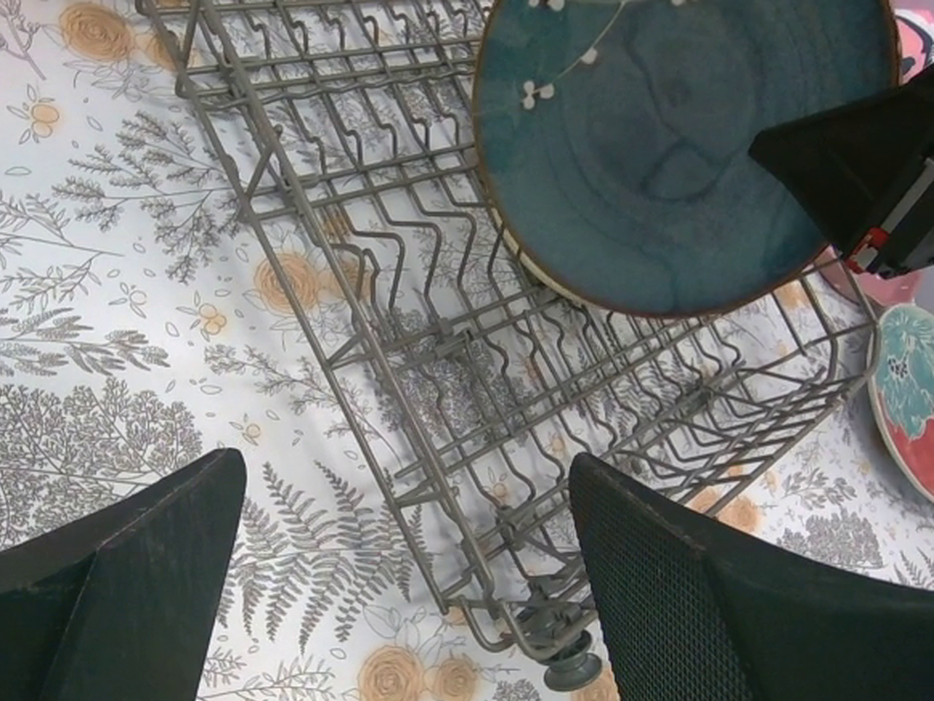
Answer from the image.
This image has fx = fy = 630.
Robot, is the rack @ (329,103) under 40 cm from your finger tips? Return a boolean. True
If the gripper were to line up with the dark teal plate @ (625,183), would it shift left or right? Pretty sure it's right.
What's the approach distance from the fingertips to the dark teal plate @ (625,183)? Estimated 23.6 cm.
